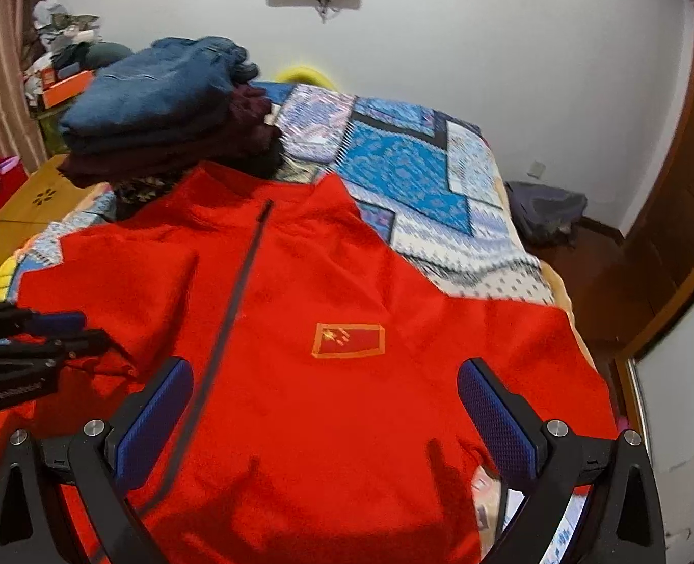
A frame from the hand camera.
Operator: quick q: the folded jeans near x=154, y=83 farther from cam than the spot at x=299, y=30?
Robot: no
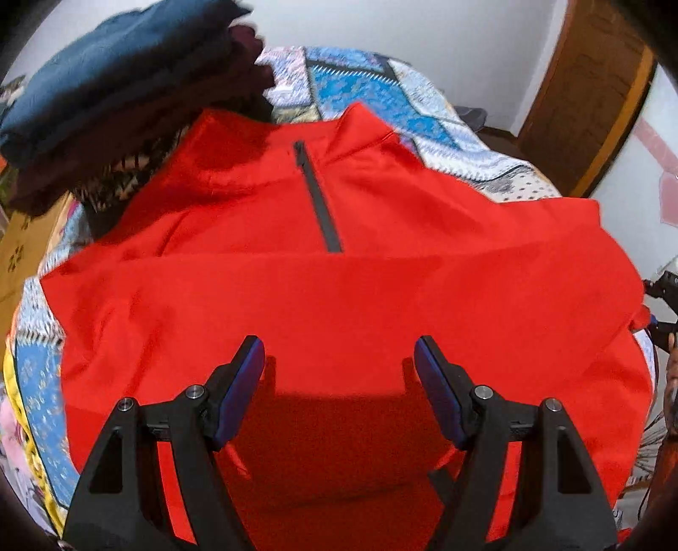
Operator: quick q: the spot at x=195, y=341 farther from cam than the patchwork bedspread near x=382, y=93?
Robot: no
